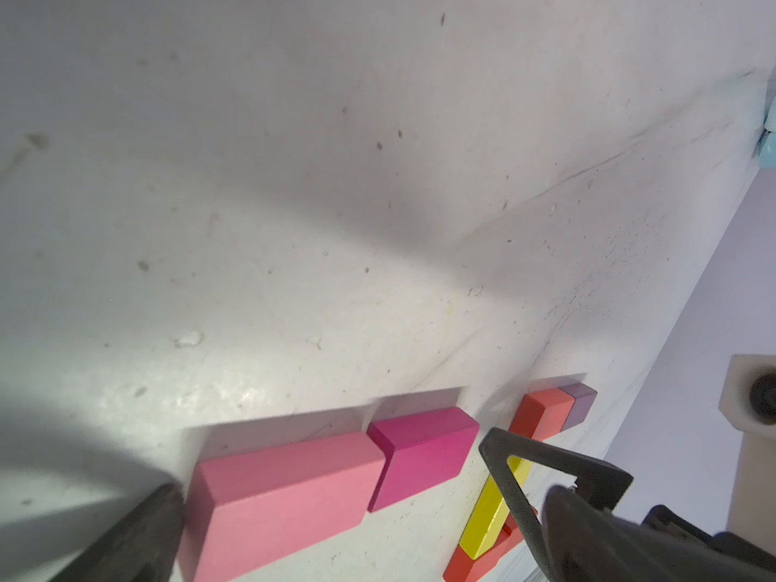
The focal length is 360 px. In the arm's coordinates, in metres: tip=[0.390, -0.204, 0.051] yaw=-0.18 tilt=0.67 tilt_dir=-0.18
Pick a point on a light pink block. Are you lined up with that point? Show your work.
Light pink block: pixel (273, 501)
Going straight down, the gripper lands at: (315, 442)
Offset right in the picture ≈ -0.018 m
Offset up in the picture ≈ -0.001 m
Picture right, in the arm's axes = (cos(yaw), sin(yaw)) = (cos(-0.18), sin(-0.18)) = (0.984, -0.179)
Picture up, in the arm's axes = (-sin(yaw), cos(yaw)) = (0.179, 0.984)
Move = offset right × picture right + offset up × picture up = -0.018 × (0.984, -0.179) + (-0.001) × (0.179, 0.984) = (-0.018, 0.002) m
Goal = tip + move = (0.390, -0.204) + (-0.018, 0.002) = (0.372, -0.202) m
Distance to move = √((-0.018)² + 0.002²) = 0.018 m
Lined up (within 0.02 m)? 0.018 < 0.02, so yes
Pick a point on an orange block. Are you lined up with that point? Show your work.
Orange block: pixel (544, 407)
Going straight down, the gripper lands at: (315, 442)
Offset right in the picture ≈ 0.159 m
Offset up in the picture ≈ -0.072 m (measured parallel to the ground, though from here the point appears above the landing spot)
Picture right, in the arm's axes = (cos(yaw), sin(yaw)) = (cos(-0.18), sin(-0.18)) = (0.984, -0.179)
Picture up, in the arm's axes = (-sin(yaw), cos(yaw)) = (0.179, 0.984)
Move = offset right × picture right + offset up × picture up = 0.159 × (0.984, -0.179) + (-0.072) × (0.179, 0.984) = (0.144, -0.099) m
Goal = tip + move = (0.390, -0.204) + (0.144, -0.099) = (0.534, -0.303) m
Distance to move = √(0.144² + (-0.099)²) = 0.175 m
Lined up (within 0.02 m)? 0.175 ≥ 0.02, so no
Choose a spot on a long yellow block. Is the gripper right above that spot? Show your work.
Long yellow block: pixel (491, 512)
Going straight down, the gripper lands at: (315, 442)
Offset right in the picture ≈ 0.129 m
Offset up in the picture ≈ -0.147 m
Picture right, in the arm's axes = (cos(yaw), sin(yaw)) = (cos(-0.18), sin(-0.18)) = (0.984, -0.179)
Picture up, in the arm's axes = (-sin(yaw), cos(yaw)) = (0.179, 0.984)
Move = offset right × picture right + offset up × picture up = 0.129 × (0.984, -0.179) + (-0.147) × (0.179, 0.984) = (0.101, -0.168) m
Goal = tip + move = (0.390, -0.204) + (0.101, -0.168) = (0.491, -0.372) m
Distance to move = √(0.101² + (-0.168)²) = 0.196 m
Lined up (within 0.02 m)? 0.196 ≥ 0.02, so no
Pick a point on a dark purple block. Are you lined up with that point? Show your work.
Dark purple block: pixel (580, 391)
Going straight down, the gripper lands at: (315, 442)
Offset right in the picture ≈ 0.237 m
Offset up in the picture ≈ -0.104 m (measured parallel to the ground, though from here the point appears above the landing spot)
Picture right, in the arm's axes = (cos(yaw), sin(yaw)) = (cos(-0.18), sin(-0.18)) = (0.984, -0.179)
Picture up, in the arm's axes = (-sin(yaw), cos(yaw)) = (0.179, 0.984)
Move = offset right × picture right + offset up × picture up = 0.237 × (0.984, -0.179) + (-0.104) × (0.179, 0.984) = (0.215, -0.145) m
Goal = tip + move = (0.390, -0.204) + (0.215, -0.145) = (0.605, -0.349) m
Distance to move = √(0.215² + (-0.145)²) = 0.259 m
Lined up (within 0.02 m)? 0.259 ≥ 0.02, so no
